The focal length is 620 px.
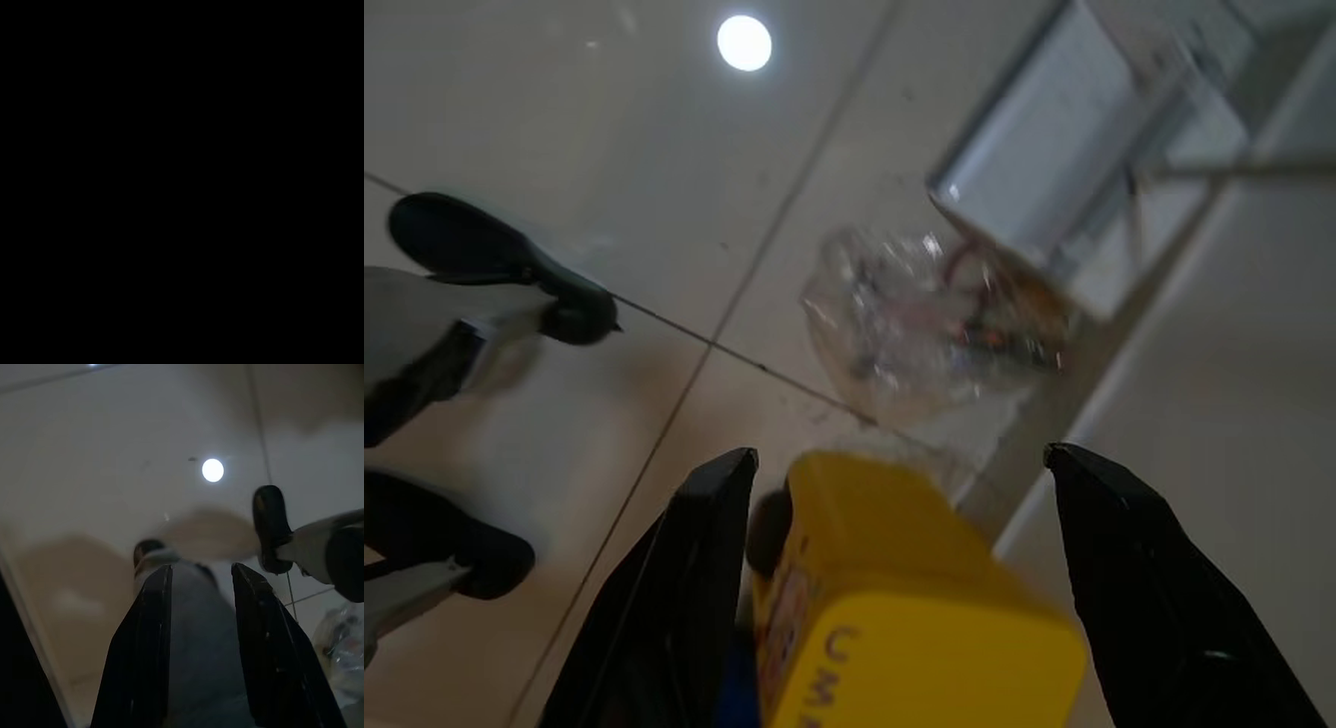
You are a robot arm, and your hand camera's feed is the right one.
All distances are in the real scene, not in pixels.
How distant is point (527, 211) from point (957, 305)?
427 millimetres

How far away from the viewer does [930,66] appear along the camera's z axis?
0.61 m

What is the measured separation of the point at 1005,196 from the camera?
0.63m

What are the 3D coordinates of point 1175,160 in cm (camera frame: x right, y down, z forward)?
(30.6, -18.5, 57.6)

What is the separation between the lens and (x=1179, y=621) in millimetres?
71

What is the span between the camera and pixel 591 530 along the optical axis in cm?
66.0

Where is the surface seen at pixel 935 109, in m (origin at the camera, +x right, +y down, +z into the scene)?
(0.087, -0.251, 0.624)

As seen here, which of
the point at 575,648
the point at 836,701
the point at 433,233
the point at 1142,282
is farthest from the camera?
the point at 1142,282

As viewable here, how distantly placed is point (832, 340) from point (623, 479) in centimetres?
26.9

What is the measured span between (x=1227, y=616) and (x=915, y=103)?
0.62 meters

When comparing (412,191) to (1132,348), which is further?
(1132,348)

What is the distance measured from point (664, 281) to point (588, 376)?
0.13 m

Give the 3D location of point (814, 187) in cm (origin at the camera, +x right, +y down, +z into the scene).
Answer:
(-3.6, -17.0, 61.7)

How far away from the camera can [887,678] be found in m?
0.45

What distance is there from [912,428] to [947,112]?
34.1 centimetres

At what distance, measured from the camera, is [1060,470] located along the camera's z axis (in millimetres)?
109

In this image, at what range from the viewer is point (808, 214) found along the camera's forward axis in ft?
2.04

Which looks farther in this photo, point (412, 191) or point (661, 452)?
point (661, 452)

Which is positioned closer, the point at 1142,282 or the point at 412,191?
the point at 412,191

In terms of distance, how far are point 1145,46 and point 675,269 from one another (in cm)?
51.5

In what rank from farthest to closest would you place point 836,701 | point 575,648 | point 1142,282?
point 1142,282
point 836,701
point 575,648

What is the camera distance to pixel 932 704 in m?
0.46

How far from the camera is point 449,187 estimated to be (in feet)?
1.79
